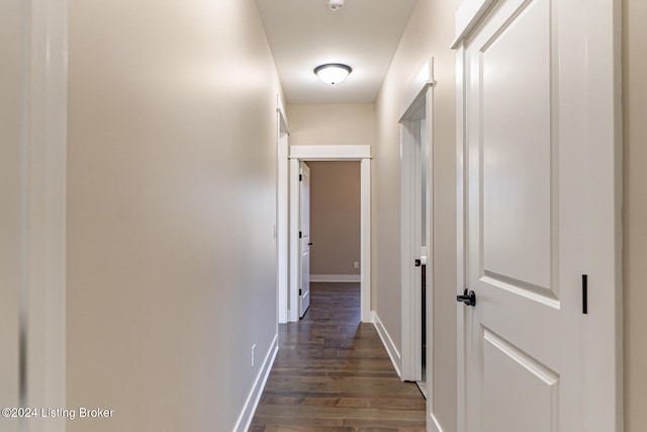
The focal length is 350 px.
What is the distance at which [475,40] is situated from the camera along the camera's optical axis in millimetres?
1414

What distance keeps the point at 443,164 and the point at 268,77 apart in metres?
1.70

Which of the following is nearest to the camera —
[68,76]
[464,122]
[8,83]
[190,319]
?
[8,83]

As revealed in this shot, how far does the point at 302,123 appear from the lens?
420cm

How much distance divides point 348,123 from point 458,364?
3184mm

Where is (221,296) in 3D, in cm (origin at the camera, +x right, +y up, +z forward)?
(-45, -36, 158)

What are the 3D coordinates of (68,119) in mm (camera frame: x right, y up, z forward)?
(-461, 173, 640)

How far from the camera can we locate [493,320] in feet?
4.21

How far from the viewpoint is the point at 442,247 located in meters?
1.83

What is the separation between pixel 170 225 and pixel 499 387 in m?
1.23

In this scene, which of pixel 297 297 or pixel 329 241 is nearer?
pixel 297 297

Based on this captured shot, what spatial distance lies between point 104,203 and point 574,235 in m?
1.11

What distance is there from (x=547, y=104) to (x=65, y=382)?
1.30m

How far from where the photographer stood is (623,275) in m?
0.74

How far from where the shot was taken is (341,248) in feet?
22.6

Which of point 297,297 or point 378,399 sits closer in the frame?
point 378,399

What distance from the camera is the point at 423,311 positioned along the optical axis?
9.43ft

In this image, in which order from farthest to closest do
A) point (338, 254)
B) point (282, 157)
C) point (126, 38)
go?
1. point (338, 254)
2. point (282, 157)
3. point (126, 38)

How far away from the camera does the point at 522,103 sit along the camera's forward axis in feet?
3.62

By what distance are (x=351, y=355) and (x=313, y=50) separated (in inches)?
103

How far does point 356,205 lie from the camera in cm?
689

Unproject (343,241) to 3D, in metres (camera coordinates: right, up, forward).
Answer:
(0.38, -0.49, 6.89)

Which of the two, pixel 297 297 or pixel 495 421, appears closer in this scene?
pixel 495 421
